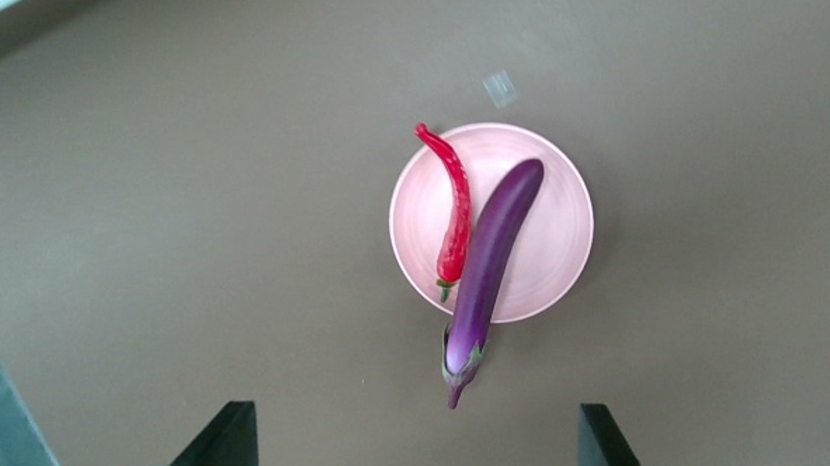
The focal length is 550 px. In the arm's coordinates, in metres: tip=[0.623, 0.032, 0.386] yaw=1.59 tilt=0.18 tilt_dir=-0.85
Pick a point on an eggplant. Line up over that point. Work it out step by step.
Eggplant: at (510, 202)
Going straight down, the gripper lands at: (496, 198)
Offset right in the picture ~ 0.013 m
Offset up in the picture ~ -0.003 m
Picture right, in the arm's axes = (cos(yaw), sin(yaw)) = (cos(1.59), sin(1.59)) = (-0.019, 1.000)
Picture up, in the arm's axes = (-sin(yaw), cos(yaw)) = (-1.000, -0.019)
Move = offset right * picture right + offset up * picture up = 0.013 * (-0.019, 1.000) + (-0.003) * (-1.000, -0.019) = (0.003, 0.013) m
Target = tip + move = (0.623, 0.032) + (0.003, 0.013) = (0.626, 0.045) m
Length of the move = sqrt(0.003**2 + 0.013**2) = 0.013 m
Lined up before moving (within 0.02 m)? 0.013 < 0.02, so yes
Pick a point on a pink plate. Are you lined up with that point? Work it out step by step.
Pink plate: at (551, 251)
Going straight down, the gripper lands at: (496, 198)
Offset right in the picture ~ 0.053 m
Offset up in the picture ~ -0.057 m
Picture right, in the arm's axes = (cos(yaw), sin(yaw)) = (cos(1.59), sin(1.59)) = (-0.019, 1.000)
Picture up, in the arm's axes = (-sin(yaw), cos(yaw)) = (-1.000, -0.019)
Move = offset right * picture right + offset up * picture up = 0.053 * (-0.019, 1.000) + (-0.057) * (-1.000, -0.019) = (0.056, 0.054) m
Target = tip + move = (0.623, 0.032) + (0.056, 0.054) = (0.679, 0.086) m
Length of the move = sqrt(0.056**2 + 0.054**2) = 0.078 m
Lined up (within 0.02 m)? 0.078 >= 0.02, so no
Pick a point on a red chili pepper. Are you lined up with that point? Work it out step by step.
Red chili pepper: at (454, 251)
Going straight down, the gripper lands at: (496, 198)
Offset right in the picture ~ -0.041 m
Offset up in the picture ~ -0.055 m
Picture right, in the arm's axes = (cos(yaw), sin(yaw)) = (cos(1.59), sin(1.59)) = (-0.019, 1.000)
Picture up, in the arm's axes = (-sin(yaw), cos(yaw)) = (-1.000, -0.019)
Move = offset right * picture right + offset up * picture up = -0.041 * (-0.019, 1.000) + (-0.055) * (-1.000, -0.019) = (0.056, -0.040) m
Target = tip + move = (0.623, 0.032) + (0.056, -0.040) = (0.679, -0.008) m
Length of the move = sqrt(0.056**2 + (-0.040)**2) = 0.069 m
Lined up (within 0.02 m)? 0.069 >= 0.02, so no
